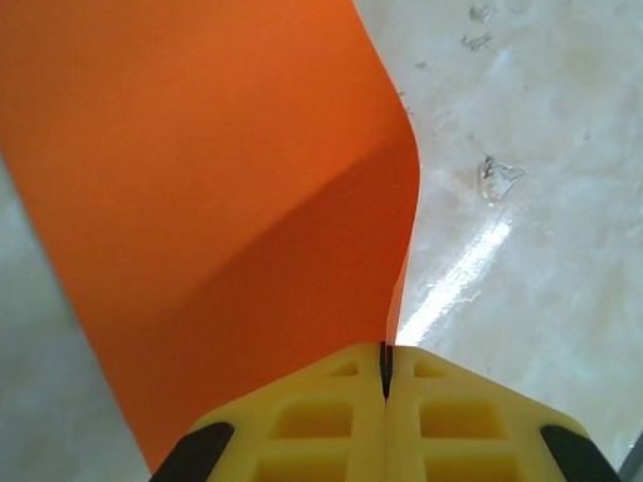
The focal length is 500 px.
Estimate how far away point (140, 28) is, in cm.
12.5
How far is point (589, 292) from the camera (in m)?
0.173
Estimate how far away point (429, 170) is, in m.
0.157
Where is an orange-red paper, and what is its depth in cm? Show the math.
Position in the image: (203, 131)
Opposite edges: (22, 198), (370, 46)
Size in pixels = sqrt((370 - 22)^2 + (198 - 46)^2) = 380 px
True size: about 10.0 cm
Distance from the camera = focal length * true size / size in pixels = 500 * 10.0 / 380 = 13.2 cm
